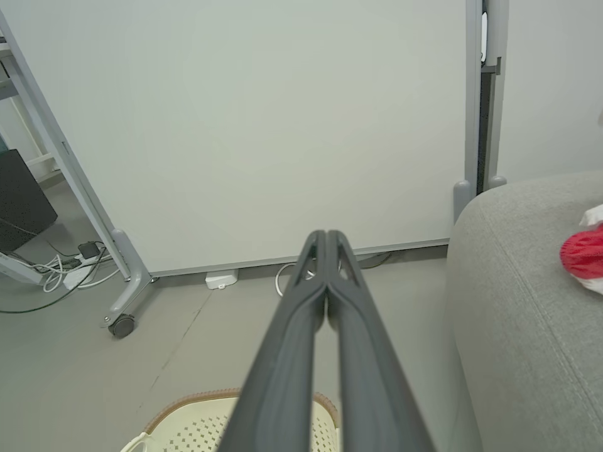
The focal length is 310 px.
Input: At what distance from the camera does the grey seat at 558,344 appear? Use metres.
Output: Maybe 0.224 metres.
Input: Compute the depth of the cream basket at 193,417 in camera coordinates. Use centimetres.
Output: Looks like 49.0 centimetres.
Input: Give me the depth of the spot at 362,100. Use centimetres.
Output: Roughly 64.6 centimetres from the viewpoint.
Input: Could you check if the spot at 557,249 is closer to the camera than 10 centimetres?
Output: no
